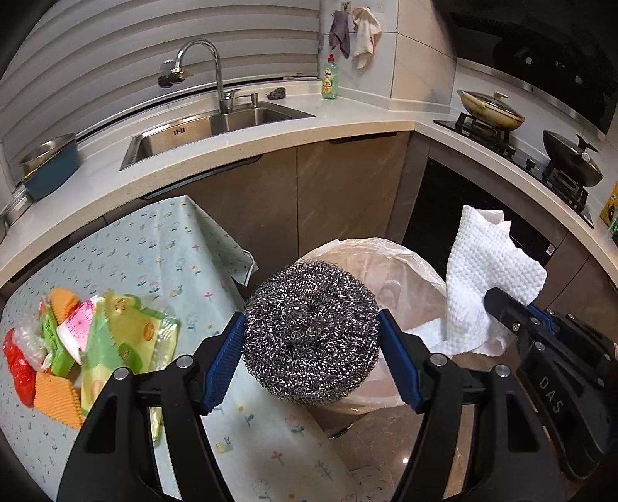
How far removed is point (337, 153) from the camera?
0.658 m

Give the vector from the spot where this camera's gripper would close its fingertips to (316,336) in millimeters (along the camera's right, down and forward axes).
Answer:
(3, 3, -32)

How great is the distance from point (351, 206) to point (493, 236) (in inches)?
28.93

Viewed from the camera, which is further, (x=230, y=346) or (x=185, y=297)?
(x=185, y=297)

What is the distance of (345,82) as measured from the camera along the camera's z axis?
0.921m

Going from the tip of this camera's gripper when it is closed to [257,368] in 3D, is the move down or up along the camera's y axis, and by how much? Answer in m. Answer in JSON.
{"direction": "down", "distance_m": 0.019}

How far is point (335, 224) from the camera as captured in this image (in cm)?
86.9

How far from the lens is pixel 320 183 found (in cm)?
69.9

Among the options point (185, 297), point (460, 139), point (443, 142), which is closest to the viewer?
point (185, 297)

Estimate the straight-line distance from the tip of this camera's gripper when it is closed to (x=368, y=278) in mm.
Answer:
291

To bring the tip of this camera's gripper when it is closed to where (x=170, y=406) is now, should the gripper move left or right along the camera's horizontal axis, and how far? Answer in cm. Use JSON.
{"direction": "left", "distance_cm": 4.0}

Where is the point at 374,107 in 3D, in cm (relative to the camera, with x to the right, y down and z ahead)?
(26.5, -58.9, 82.9)

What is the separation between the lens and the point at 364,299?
11.0 centimetres

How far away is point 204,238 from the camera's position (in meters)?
0.363

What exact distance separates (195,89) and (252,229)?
0.720 meters

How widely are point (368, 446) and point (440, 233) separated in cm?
89.7

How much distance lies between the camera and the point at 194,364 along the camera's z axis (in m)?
0.068

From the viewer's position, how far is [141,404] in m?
0.054

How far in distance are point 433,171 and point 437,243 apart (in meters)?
0.309

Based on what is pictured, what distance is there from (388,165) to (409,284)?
0.622m

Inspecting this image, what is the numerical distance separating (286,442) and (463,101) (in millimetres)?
1168

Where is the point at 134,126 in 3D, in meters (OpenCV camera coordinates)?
(-0.704, -0.500, 0.663)

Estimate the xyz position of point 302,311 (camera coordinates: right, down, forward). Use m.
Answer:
(-0.003, 0.027, 0.105)

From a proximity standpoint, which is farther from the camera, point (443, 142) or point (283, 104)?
point (283, 104)

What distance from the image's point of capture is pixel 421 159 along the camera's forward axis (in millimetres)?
804

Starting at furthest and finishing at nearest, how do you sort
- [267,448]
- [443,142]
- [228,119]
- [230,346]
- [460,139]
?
[228,119] > [443,142] > [460,139] > [267,448] > [230,346]
